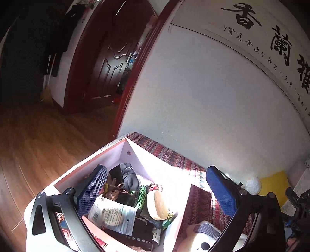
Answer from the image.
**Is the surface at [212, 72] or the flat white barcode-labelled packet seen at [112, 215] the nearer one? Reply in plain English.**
The flat white barcode-labelled packet seen at [112, 215] is the nearer one.

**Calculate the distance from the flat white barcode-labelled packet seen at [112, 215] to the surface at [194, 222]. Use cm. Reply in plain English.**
My estimate is 33.0 cm.

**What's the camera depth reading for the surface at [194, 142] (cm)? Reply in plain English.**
About 84.6 cm from the camera.

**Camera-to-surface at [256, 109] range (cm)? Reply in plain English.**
63.8 cm.

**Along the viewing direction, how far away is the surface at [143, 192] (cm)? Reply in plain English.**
The depth is 30.7 cm.

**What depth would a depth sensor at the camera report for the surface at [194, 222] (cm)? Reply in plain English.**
The camera is 34.8 cm from the surface at [194, 222].

